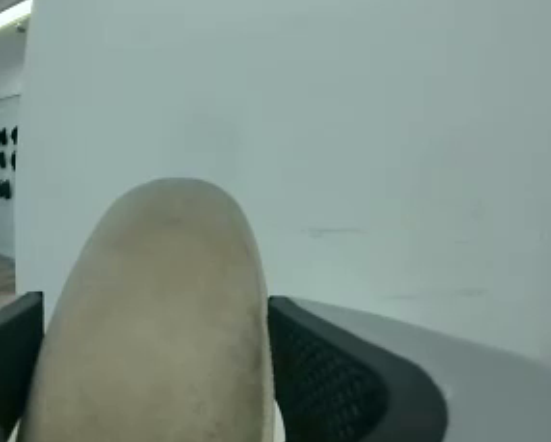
Input: What distance is the point at [83, 122] from the camera at?
[A] 26 in
[B] 15 in
Output: A
Input: What's the range from the camera to the point at [236, 145]?
[A] 10 in
[B] 16 in
[C] 6 in
[D] 26 in
Output: D
Input: Estimate, in the real 3D scene, the distance from the point at [234, 80] to the point at [272, 138].
[A] 7 in
[B] 1 in
[C] 3 in
Output: A
Input: What distance separates the point at [83, 122] from the point at [12, 273]?
[A] 67 in
[B] 440 in
[C] 235 in
[D] 126 in
Output: D
